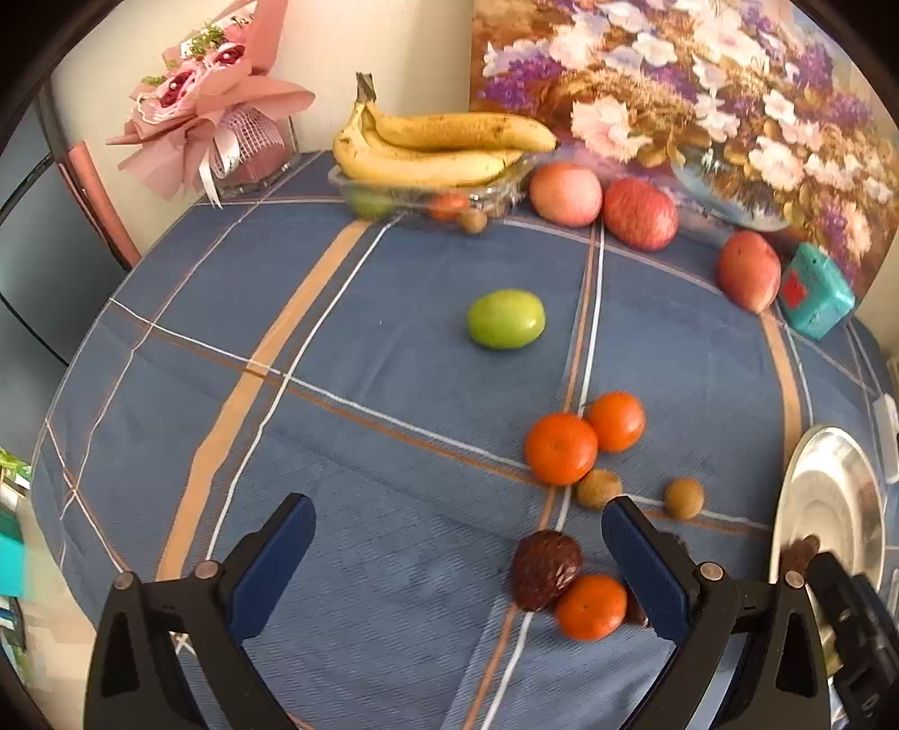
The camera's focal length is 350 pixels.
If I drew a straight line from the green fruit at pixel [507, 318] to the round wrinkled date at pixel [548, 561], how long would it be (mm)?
The distance from the green fruit at pixel [507, 318] to the round wrinkled date at pixel [548, 561] is 145 millimeters.
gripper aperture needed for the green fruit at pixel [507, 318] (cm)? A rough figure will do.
A grasp on the green fruit at pixel [507, 318] requires a jaw opening of about 5 centimeters.
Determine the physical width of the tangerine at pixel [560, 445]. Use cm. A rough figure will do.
From the image, the width of the tangerine at pixel [560, 445] is estimated at 4 centimeters.
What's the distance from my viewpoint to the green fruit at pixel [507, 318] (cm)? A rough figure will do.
In camera coordinates, the green fruit at pixel [507, 318] has a depth of 21 centimeters.
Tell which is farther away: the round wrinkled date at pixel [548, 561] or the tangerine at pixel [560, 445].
Of the round wrinkled date at pixel [548, 561] and the tangerine at pixel [560, 445], the more remote from the camera is the tangerine.
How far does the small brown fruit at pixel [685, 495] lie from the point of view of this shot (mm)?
Looking through the camera, the small brown fruit at pixel [685, 495] is about 165 millimeters away.
